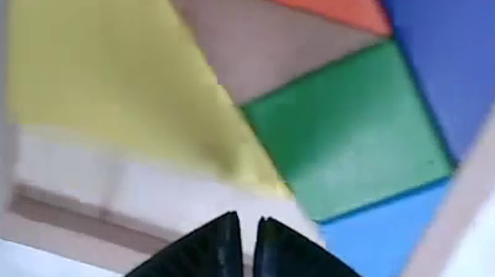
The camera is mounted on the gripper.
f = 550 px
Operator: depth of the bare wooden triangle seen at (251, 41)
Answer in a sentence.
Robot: The bare wooden triangle seen at (251, 41) appears at a camera distance of 12.6 cm.
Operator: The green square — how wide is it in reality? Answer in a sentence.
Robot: The green square has a width of 3.9 cm.
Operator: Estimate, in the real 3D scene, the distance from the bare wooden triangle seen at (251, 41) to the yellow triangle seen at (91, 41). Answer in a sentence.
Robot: Measured point to point, the bare wooden triangle seen at (251, 41) and the yellow triangle seen at (91, 41) are 3.8 cm apart.
